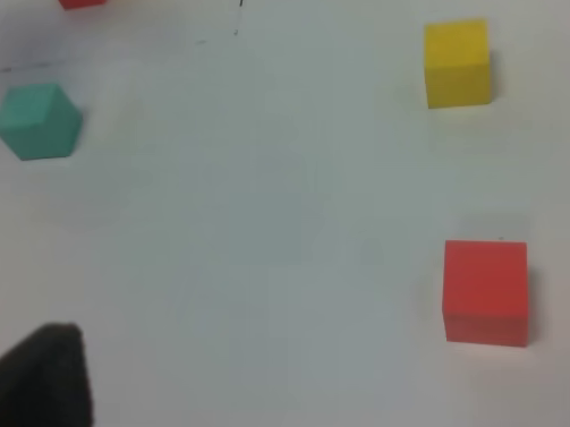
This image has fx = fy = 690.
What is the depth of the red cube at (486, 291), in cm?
33.1
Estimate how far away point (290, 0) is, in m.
0.517
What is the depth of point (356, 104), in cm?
44.2
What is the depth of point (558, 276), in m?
0.347
